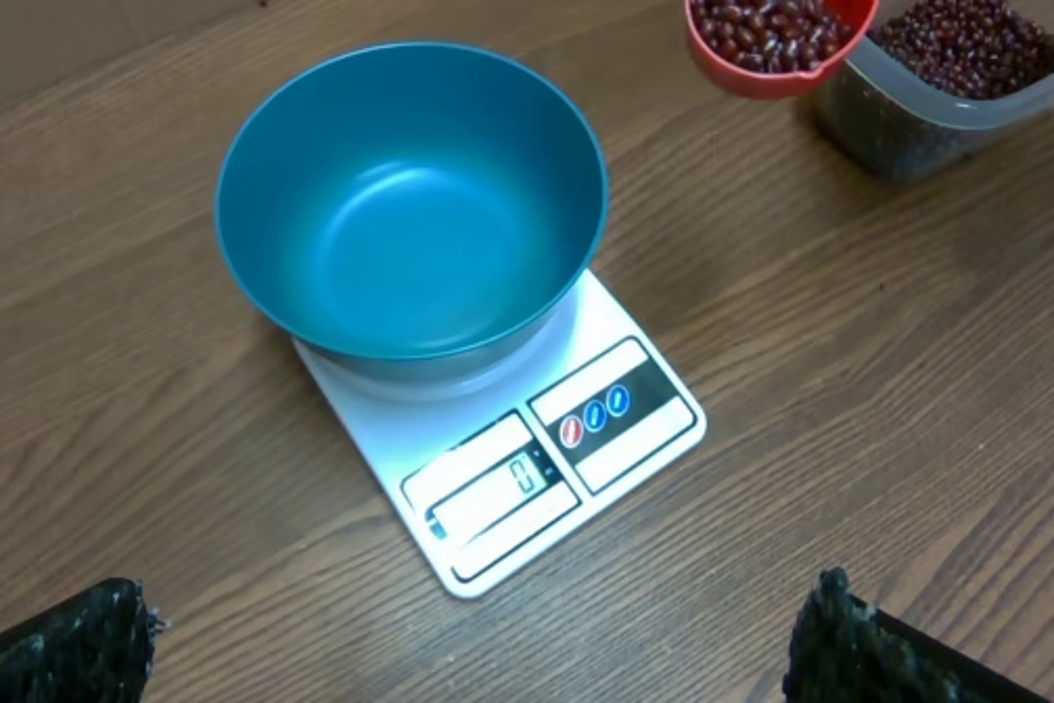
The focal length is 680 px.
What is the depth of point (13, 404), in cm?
36.3
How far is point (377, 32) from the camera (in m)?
0.480
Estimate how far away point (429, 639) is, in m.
0.312
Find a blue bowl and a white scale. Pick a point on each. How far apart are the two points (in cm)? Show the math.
Blue bowl: at (410, 201), depth ≈ 36.1 cm
White scale: at (509, 448), depth ≈ 32.8 cm
Difference across the image ≈ 13.7 cm
Depth difference = 36.1 - 32.8 = 3.3 cm
Total distance = sqrt(difference across the image^2 + depth difference^2) = sqrt(13.7^2 + 3.3^2) = 14.1 cm
